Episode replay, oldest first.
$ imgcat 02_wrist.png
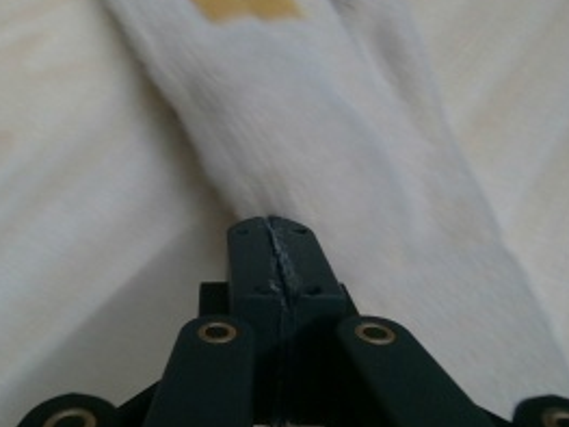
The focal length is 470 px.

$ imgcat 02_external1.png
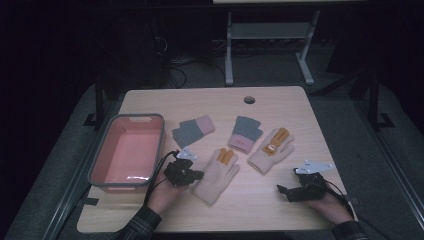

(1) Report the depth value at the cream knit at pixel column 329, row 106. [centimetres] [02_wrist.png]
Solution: Around 13.8cm.
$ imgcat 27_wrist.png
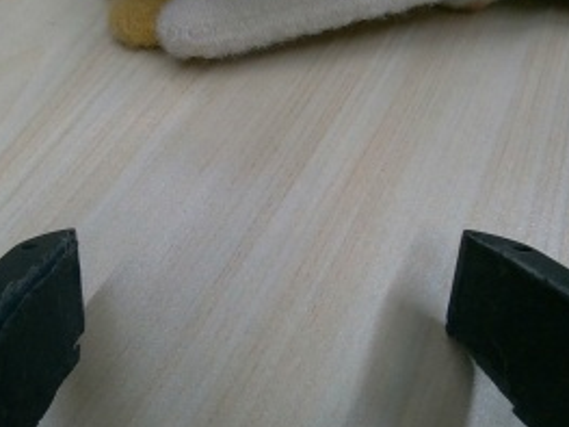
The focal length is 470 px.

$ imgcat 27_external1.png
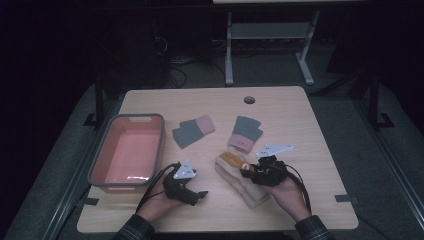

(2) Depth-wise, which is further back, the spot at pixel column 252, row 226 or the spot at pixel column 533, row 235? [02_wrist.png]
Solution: I'd go with the spot at pixel column 533, row 235.
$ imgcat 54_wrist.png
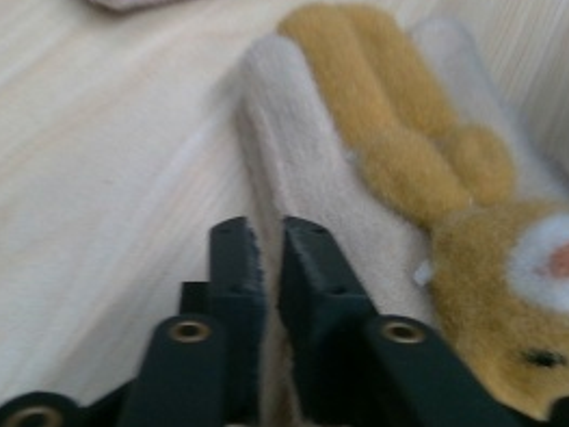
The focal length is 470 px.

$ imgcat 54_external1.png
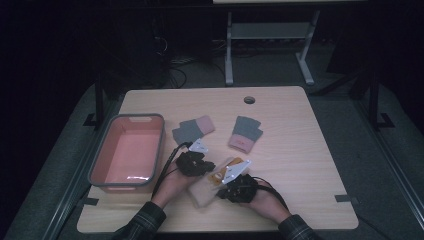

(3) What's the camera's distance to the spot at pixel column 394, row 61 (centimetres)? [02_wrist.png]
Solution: I'd estimate 17.4cm.
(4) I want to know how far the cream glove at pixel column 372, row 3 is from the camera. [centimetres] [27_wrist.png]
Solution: About 13.4cm.
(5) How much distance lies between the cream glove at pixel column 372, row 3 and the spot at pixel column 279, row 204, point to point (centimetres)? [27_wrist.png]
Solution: I'd say 6.3cm.
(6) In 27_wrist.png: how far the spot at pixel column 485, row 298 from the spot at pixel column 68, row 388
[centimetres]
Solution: Somewhere around 8.2cm.
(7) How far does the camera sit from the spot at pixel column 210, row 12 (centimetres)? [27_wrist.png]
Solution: It's 13.1cm away.
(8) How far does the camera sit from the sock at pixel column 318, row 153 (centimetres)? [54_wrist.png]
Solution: It's about 12.1cm away.
